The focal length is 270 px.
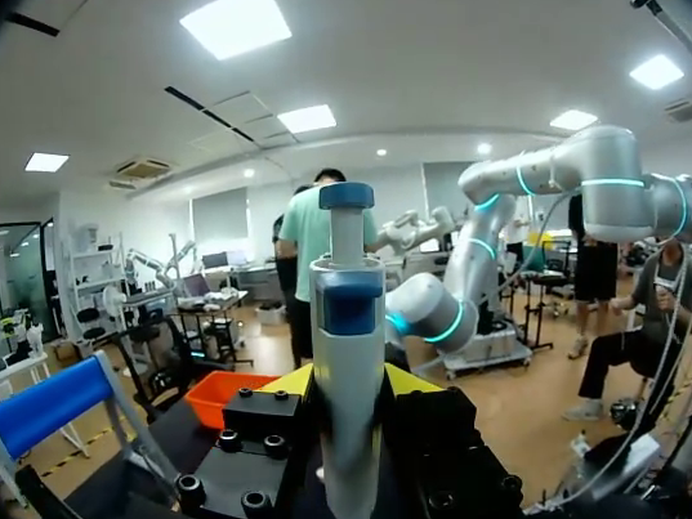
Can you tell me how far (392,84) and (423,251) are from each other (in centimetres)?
309.4

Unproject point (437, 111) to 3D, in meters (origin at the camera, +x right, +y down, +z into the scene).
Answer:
(1.137, -1.857, 2.926)

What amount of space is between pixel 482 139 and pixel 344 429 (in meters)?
4.56

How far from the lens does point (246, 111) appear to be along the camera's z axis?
98.23 inches

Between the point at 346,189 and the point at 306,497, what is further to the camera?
the point at 306,497

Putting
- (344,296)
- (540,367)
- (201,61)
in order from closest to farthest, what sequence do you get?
1. (344,296)
2. (201,61)
3. (540,367)

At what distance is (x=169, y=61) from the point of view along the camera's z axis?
51.18 inches

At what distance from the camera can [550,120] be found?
2.68 meters

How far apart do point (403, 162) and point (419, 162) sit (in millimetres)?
338

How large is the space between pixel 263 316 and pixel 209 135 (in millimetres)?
2599

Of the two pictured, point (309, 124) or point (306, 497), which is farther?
point (309, 124)

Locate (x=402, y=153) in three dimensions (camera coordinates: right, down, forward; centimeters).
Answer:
(97.4, -182.5, 440.9)

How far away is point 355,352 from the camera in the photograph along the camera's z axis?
0.258ft

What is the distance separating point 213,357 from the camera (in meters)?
2.42

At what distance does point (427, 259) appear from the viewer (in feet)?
15.02

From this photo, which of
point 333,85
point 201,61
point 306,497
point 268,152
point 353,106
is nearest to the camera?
point 306,497

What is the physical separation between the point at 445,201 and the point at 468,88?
9.756 feet

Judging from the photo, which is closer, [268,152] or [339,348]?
[339,348]

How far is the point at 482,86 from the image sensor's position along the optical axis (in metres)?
2.19

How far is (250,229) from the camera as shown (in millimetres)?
5574

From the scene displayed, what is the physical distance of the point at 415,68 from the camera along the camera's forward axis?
6.514ft

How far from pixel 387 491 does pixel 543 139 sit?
4.95 meters

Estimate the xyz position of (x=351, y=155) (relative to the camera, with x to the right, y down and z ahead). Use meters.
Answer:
(0.084, -1.726, 4.299)
